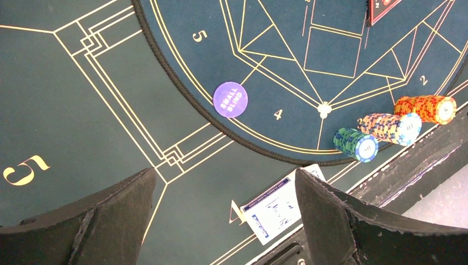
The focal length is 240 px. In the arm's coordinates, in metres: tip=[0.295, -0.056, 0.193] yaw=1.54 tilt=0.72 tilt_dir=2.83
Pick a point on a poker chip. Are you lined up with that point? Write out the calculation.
Poker chip: at (358, 144)
Spot straight below the gripper: (198, 131)
Offset right in the picture ≈ 0.216 m
Offset up in the picture ≈ -0.018 m
Picture right, in the arm's axes = (cos(yaw), sin(yaw)) = (cos(1.54), sin(1.54)) = (0.031, 1.000)
Picture up, in the arm's axes = (-sin(yaw), cos(yaw)) = (-1.000, 0.031)
Move = offset right × picture right + offset up × picture up = 0.216 × (0.031, 1.000) + (-0.018) × (-1.000, 0.031) = (0.025, 0.215) m
Goal = tip + move = (0.295, -0.056) + (0.025, 0.215) = (0.320, 0.159) m
Length of the move = √(0.025² + 0.215²) = 0.216 m
Lined up (within 0.02 m)? 0.216 ≥ 0.02, so no
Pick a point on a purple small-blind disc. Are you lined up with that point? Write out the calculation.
Purple small-blind disc: at (229, 96)
Spot straight below the gripper: (198, 131)
Offset right in the picture ≈ 0.041 m
Offset up in the picture ≈ 0.046 m
Picture right, in the arm's axes = (cos(yaw), sin(yaw)) = (cos(1.54), sin(1.54)) = (0.031, 1.000)
Picture up, in the arm's axes = (-sin(yaw), cos(yaw)) = (-1.000, 0.031)
Move = offset right × picture right + offset up × picture up = 0.041 × (0.031, 1.000) + 0.046 × (-1.000, 0.031) = (-0.045, 0.042) m
Goal = tip + move = (0.295, -0.056) + (-0.045, 0.042) = (0.250, -0.014) m
Length of the move = √((-0.045)² + 0.042²) = 0.062 m
Lined up (within 0.02 m)? 0.062 ≥ 0.02, so no
